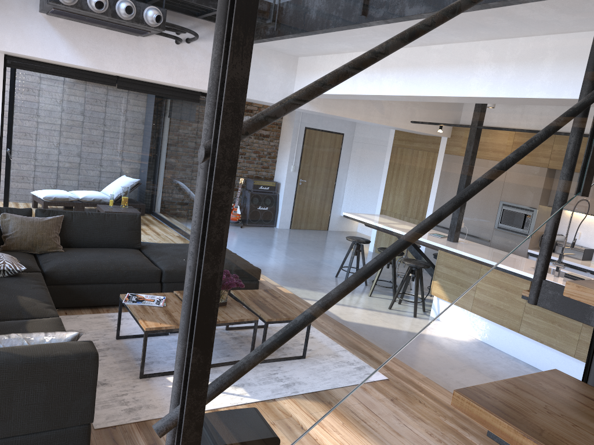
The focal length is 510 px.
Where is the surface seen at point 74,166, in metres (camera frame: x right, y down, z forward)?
(-2.75, -0.79, 6.36)

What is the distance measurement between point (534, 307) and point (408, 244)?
15.9 ft

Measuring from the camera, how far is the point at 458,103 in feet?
2.61

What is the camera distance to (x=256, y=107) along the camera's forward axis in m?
0.62

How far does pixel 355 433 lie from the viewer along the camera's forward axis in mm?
3074

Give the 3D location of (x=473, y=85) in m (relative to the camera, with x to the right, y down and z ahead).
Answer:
(0.28, -0.23, 0.80)

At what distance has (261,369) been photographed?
0.71 metres

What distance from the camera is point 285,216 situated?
67cm

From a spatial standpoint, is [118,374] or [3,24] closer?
[118,374]

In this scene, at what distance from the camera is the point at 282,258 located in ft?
2.25

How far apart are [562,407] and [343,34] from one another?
0.70 meters

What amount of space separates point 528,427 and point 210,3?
16.8ft

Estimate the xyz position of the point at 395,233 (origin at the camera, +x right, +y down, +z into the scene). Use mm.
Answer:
(152, 4, 789)

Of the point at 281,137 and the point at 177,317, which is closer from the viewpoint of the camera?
the point at 281,137

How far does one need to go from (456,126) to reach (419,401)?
10.4 feet

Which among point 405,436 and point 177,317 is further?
point 177,317

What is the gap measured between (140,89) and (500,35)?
227 inches

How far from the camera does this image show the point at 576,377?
479 centimetres

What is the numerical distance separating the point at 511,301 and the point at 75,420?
4.36 meters

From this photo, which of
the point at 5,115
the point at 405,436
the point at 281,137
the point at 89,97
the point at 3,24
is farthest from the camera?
the point at 5,115

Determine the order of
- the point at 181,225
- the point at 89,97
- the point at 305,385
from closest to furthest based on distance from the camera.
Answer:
the point at 305,385
the point at 89,97
the point at 181,225

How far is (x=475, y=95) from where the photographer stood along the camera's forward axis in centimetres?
81

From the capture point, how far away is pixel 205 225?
0.63m
